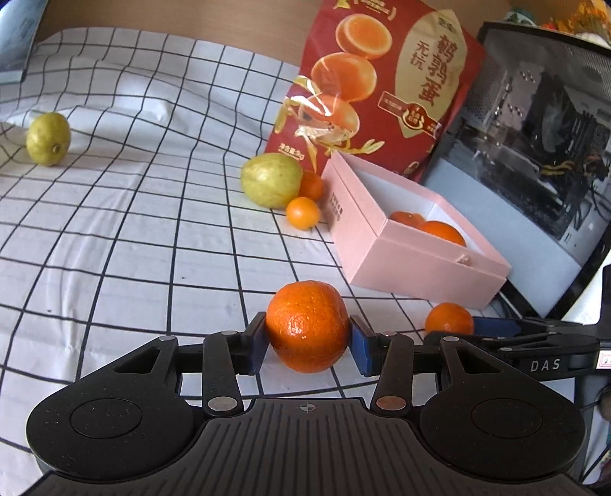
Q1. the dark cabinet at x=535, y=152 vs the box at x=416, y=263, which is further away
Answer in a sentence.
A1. Of the dark cabinet at x=535, y=152 and the box at x=416, y=263, the more remote from the camera is the dark cabinet.

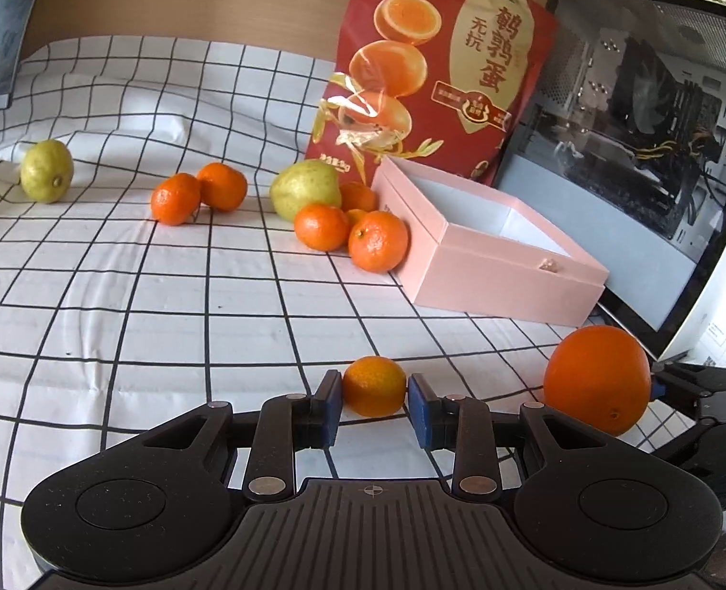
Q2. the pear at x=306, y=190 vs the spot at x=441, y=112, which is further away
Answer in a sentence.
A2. Of the pear at x=306, y=190 and the spot at x=441, y=112, the more remote from the camera is the spot at x=441, y=112.

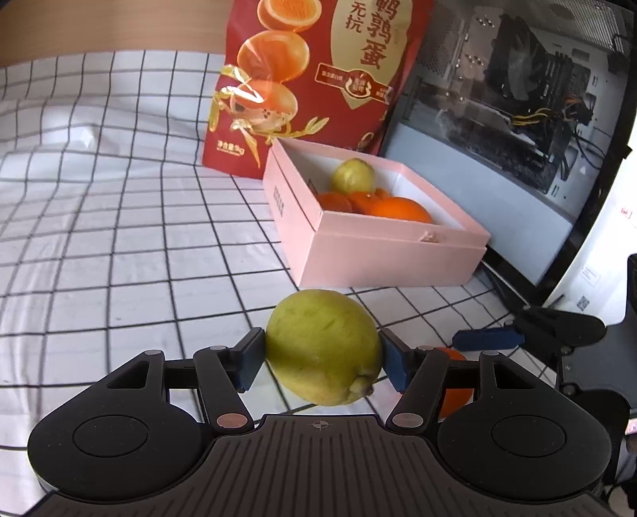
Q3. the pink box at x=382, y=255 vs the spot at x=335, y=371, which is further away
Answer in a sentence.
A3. Of the pink box at x=382, y=255 and the spot at x=335, y=371, the more remote from the camera is the pink box at x=382, y=255.

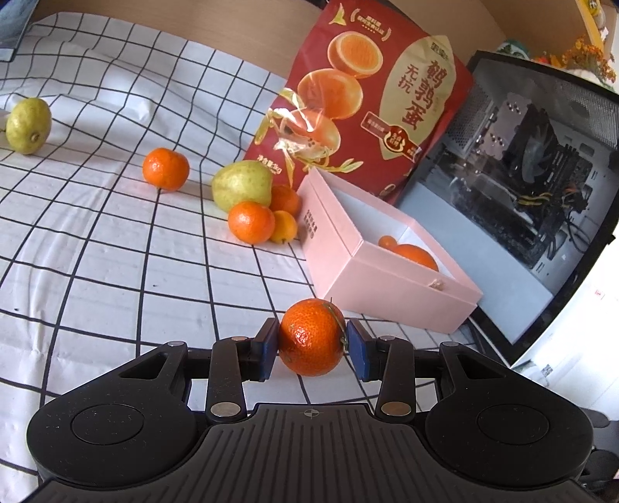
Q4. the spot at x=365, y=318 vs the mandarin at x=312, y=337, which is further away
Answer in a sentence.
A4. Of the spot at x=365, y=318 and the mandarin at x=312, y=337, the more remote from the camera is the spot at x=365, y=318.

